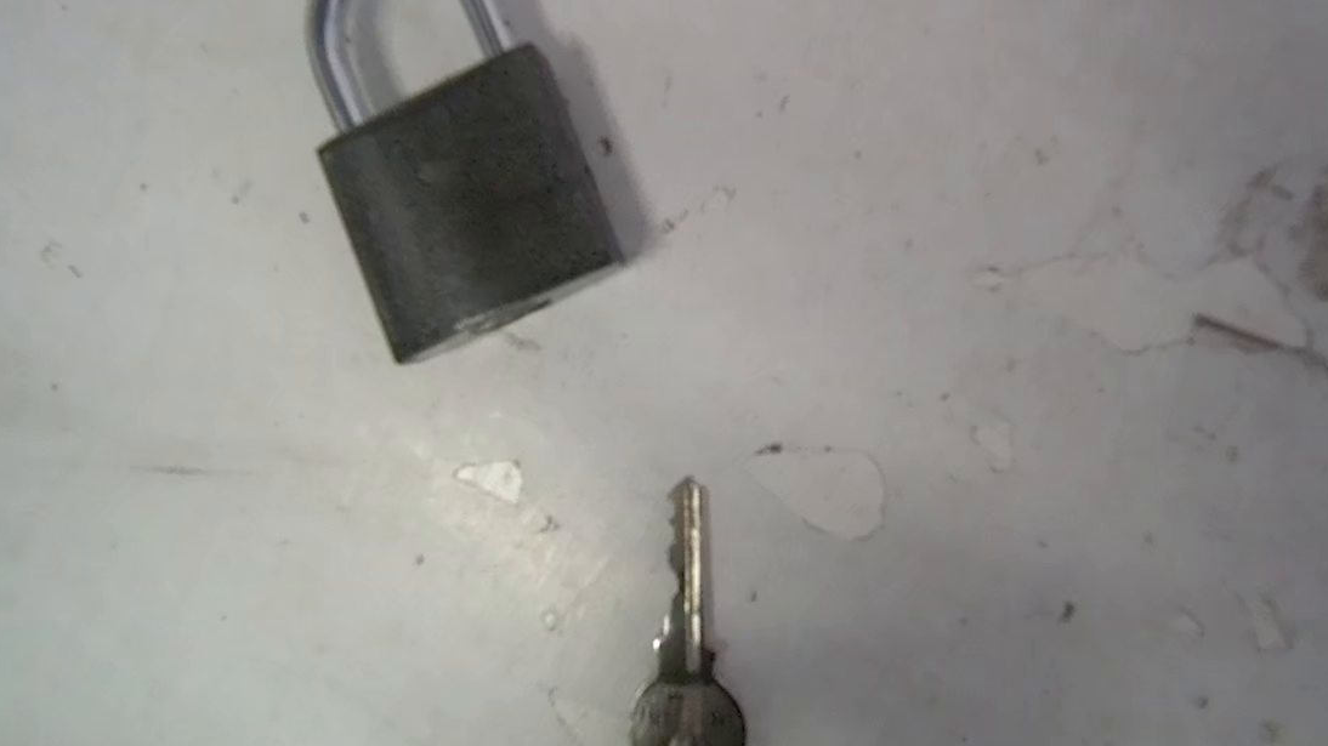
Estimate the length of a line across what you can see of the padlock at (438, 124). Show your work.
True size ≈ 3.1 cm
Edges: (323, 168), (554, 81)
Size in pixels = √((554 − 323)² + (168 − 81)²) = 247 px
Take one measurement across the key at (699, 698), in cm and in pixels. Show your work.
True size ≈ 1.3 cm
Edges: (639, 698), (733, 698)
Size in pixels = 733 − 639 = 94 px
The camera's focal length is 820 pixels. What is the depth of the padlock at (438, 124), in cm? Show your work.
Depth = focal length × true size / size in pixels = 820 × 3.1 / 247 = 10.3 cm
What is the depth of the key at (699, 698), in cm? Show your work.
Depth = focal length × true size / size in pixels = 820 × 1.3 / 94 = 11.3 cm
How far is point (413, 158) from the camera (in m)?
0.102
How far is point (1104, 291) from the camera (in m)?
0.104
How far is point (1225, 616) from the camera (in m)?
0.104
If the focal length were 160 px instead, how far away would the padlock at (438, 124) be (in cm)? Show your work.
Depth = focal length × true size / size in pixels = 160 × 3.1 / 247 = 2.0 cm
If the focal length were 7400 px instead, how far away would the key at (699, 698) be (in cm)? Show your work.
Depth = focal length × true size / size in pixels = 7400 × 1.3 / 94 = 102.3 cm
